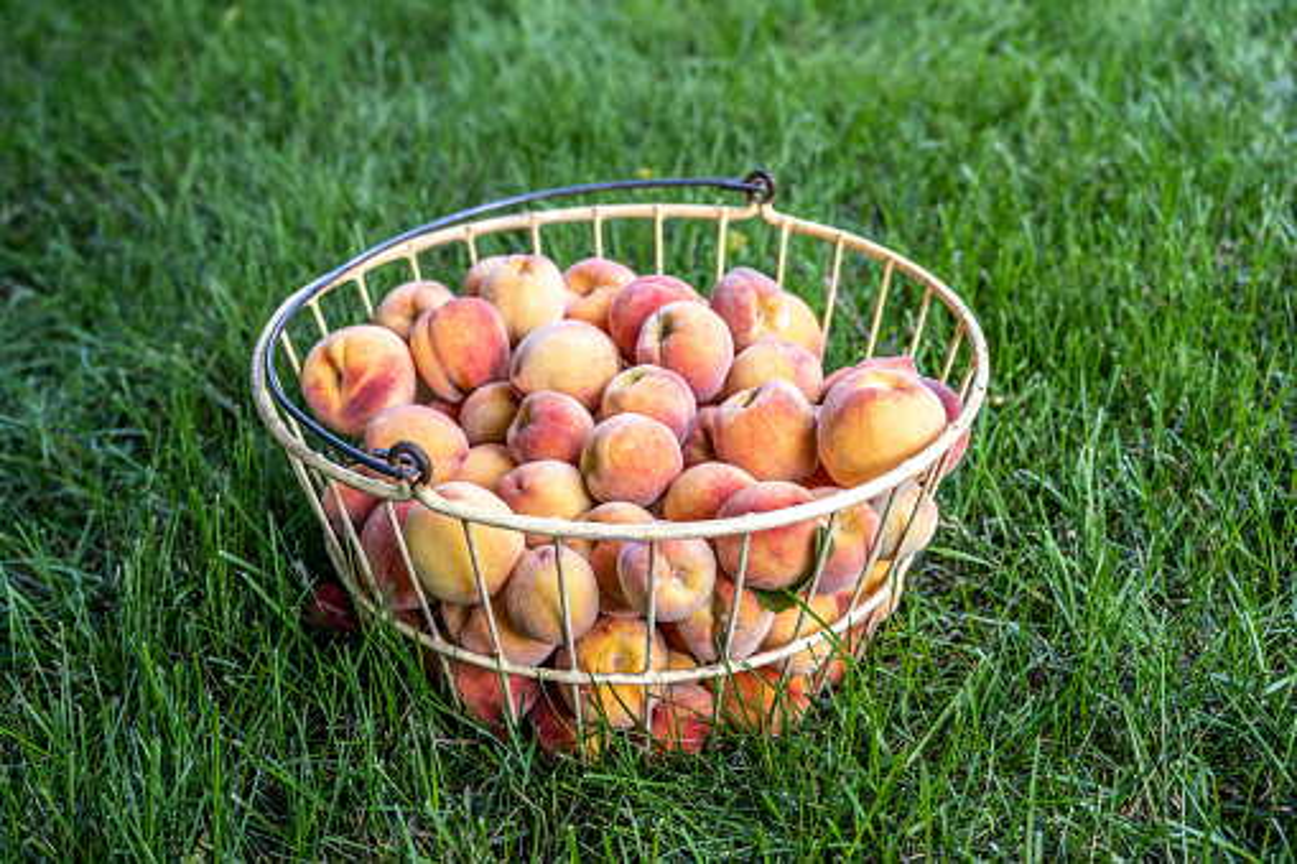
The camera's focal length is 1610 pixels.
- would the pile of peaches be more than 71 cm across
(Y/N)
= N
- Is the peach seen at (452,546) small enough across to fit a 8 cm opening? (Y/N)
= Y
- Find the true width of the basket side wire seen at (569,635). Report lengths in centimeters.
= 0.4
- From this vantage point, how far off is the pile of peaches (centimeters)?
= 88.1
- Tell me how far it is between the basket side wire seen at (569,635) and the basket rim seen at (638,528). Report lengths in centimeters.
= 8.7
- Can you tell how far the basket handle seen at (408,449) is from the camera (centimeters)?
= 78.4
